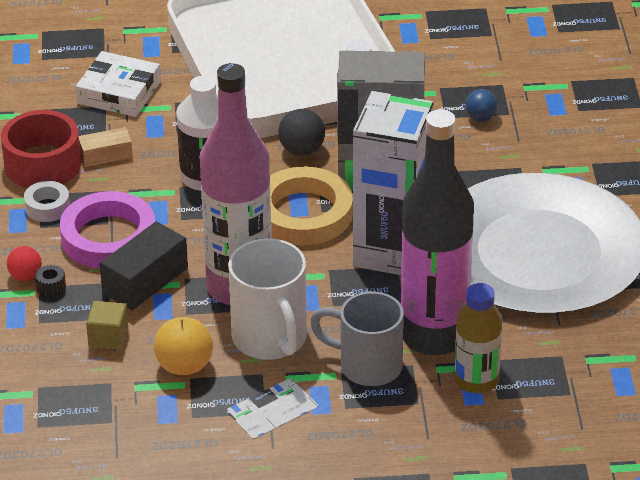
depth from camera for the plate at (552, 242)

roughly 2.91 m

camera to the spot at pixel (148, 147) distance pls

roughly 3.06 m

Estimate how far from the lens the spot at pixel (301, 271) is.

roughly 2.72 m

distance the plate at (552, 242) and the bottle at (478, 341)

roughly 0.27 m

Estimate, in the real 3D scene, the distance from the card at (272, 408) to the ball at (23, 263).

roughly 0.35 m

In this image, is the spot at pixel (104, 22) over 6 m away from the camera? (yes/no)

no

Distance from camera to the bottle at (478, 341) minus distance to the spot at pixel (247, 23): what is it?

roughly -0.57 m

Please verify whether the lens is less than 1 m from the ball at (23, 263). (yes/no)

no

